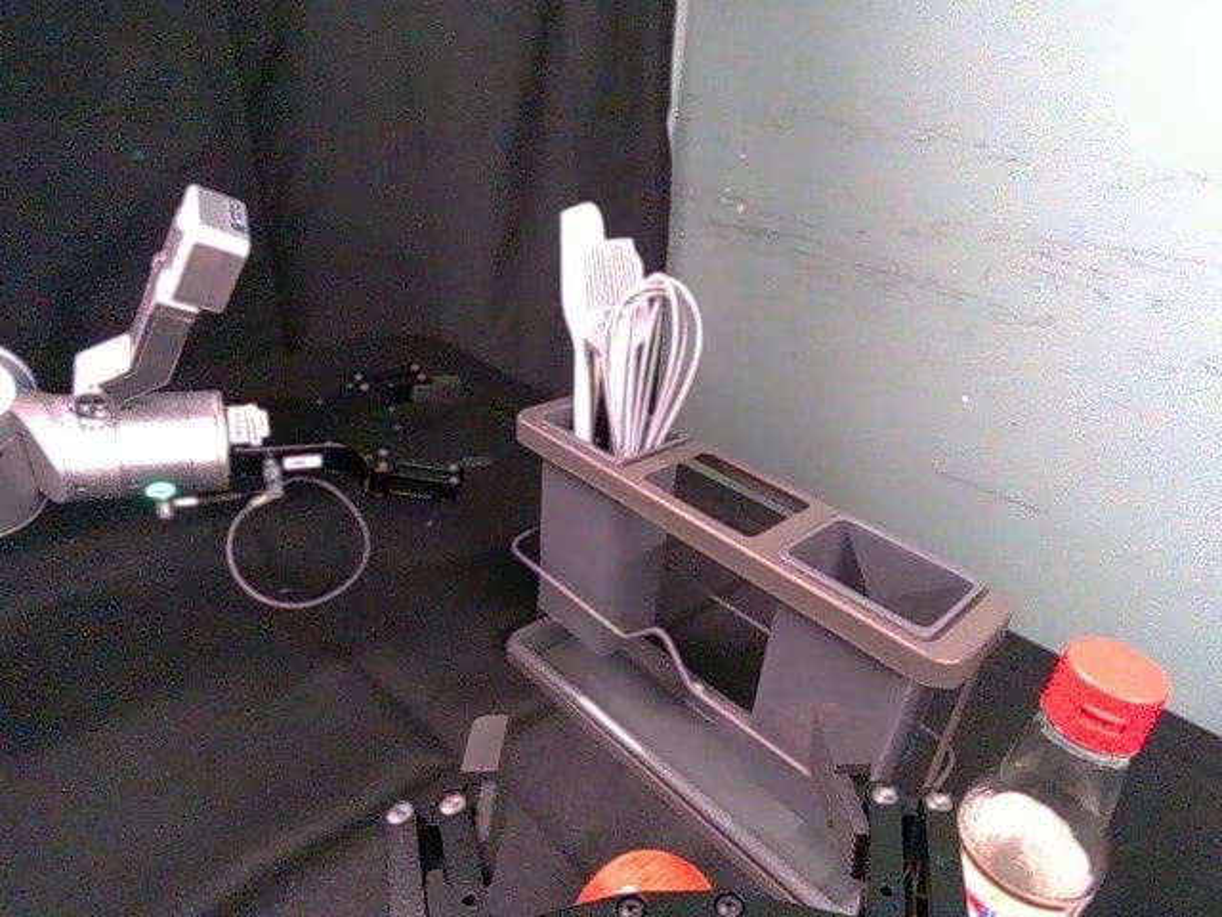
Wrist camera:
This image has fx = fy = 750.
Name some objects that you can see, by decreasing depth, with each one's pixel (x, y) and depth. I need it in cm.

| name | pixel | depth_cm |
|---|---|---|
| white spatula | [581, 226] | 37.1 |
| white whisk | [650, 344] | 36.0 |
| white spatula | [611, 268] | 35.2 |
| red round object | [646, 870] | 31.2 |
| gray utensil holder | [867, 625] | 25.9 |
| clear bottle with red cap | [1033, 830] | 24.9 |
| red round object | [1104, 696] | 22.3 |

